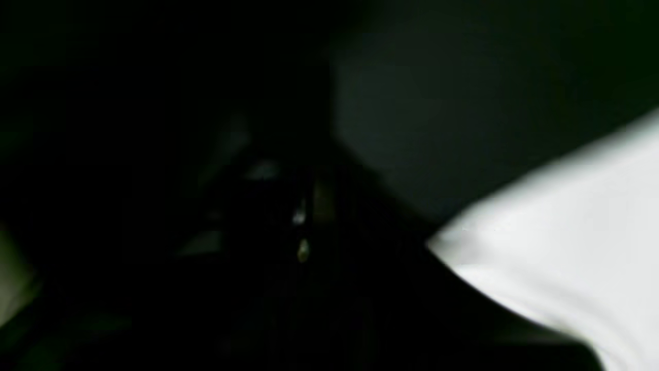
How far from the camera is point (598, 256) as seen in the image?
0.17 m

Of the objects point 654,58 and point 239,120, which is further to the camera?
point 654,58

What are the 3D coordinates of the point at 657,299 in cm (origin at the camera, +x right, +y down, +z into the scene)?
(23.7, 8.2, 19.9)

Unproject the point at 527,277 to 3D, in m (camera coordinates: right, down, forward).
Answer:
(0.113, 0.053, 0.161)

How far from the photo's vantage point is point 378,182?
0.13m

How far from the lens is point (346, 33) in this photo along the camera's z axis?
0.367ft

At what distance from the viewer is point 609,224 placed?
17.0 centimetres

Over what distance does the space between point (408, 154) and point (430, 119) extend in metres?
0.02

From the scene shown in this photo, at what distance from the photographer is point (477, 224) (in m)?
0.14

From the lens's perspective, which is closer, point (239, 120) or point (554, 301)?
point (239, 120)

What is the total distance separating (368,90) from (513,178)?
9.0cm

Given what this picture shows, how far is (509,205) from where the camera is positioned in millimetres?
148

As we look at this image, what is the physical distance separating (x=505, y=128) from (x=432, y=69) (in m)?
0.05

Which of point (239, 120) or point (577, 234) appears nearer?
point (239, 120)

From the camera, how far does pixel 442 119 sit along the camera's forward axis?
129 mm

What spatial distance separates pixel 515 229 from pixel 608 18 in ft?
0.39

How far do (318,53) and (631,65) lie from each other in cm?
17.6

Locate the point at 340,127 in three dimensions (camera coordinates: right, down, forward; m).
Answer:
(0.004, -0.025, 0.119)

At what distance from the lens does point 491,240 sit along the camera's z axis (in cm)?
14.9

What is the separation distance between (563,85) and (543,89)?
1.4 centimetres

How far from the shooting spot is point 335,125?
11.8cm
